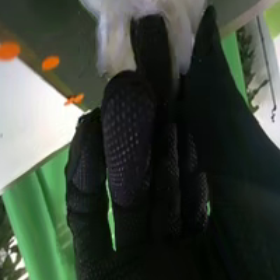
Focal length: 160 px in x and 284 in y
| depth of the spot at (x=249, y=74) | 227.9 cm |
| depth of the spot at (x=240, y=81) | 135.3 cm |
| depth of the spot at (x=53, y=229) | 124.9 cm |
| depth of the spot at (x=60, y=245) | 125.2 cm |
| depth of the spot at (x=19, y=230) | 120.0 cm |
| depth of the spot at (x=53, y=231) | 124.8 cm |
